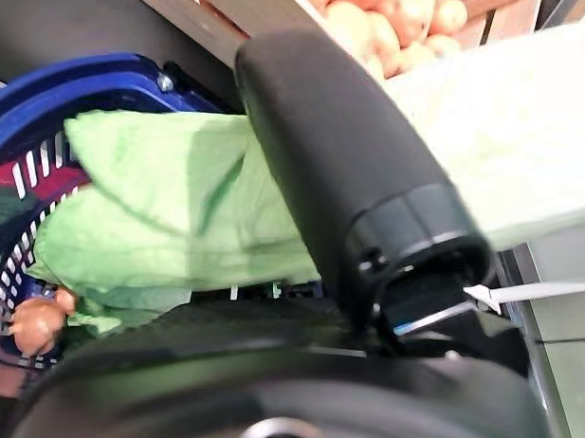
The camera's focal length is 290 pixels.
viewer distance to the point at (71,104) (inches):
9.5
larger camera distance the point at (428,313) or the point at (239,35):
point at (239,35)
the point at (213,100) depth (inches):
12.7
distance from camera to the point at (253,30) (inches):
9.4
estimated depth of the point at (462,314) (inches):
2.1
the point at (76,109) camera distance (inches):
9.8
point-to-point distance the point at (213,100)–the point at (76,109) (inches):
5.2
